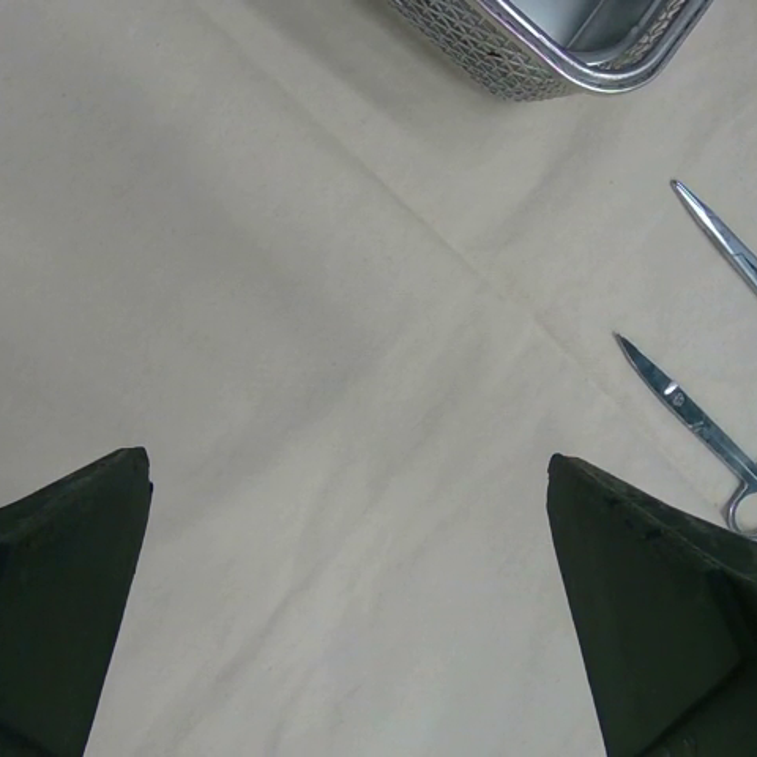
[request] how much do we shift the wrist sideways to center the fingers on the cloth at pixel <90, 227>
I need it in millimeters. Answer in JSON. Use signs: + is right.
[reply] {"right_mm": -95}
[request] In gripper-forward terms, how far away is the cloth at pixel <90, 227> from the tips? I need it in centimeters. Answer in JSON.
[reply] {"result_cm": 12.1}
